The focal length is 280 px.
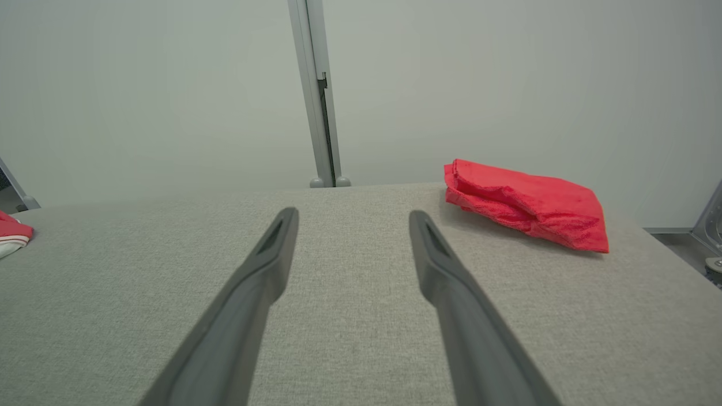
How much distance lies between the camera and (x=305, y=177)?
2.409ft

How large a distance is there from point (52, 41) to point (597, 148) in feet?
4.186

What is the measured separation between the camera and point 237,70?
0.605 meters

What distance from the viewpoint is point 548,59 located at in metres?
0.561

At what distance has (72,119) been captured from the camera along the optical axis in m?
0.684

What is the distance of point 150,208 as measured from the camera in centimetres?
43.3

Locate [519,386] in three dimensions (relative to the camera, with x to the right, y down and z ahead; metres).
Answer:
(0.029, 0.034, 0.052)

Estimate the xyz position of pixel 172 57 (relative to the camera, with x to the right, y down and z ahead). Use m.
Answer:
(-0.416, -0.320, 0.596)

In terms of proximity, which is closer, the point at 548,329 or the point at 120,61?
the point at 548,329

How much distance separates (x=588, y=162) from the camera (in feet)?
2.164

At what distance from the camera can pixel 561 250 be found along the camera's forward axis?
0.930 ft

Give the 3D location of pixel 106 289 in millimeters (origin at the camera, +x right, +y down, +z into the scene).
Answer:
(-258, 88, 272)

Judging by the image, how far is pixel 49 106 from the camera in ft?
2.195

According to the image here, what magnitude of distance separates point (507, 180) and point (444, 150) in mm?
381

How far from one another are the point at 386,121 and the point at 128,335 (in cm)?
57.5

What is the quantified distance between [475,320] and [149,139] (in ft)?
2.879

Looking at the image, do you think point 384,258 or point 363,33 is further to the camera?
point 363,33

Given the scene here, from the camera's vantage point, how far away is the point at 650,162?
64.9cm

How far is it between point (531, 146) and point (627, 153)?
0.225 m

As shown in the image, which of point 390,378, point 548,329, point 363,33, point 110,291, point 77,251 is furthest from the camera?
point 363,33

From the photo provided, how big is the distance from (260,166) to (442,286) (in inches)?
28.09

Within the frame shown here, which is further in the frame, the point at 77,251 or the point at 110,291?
the point at 77,251

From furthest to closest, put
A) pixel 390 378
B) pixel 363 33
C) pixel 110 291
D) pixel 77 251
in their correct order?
pixel 363 33 → pixel 77 251 → pixel 110 291 → pixel 390 378
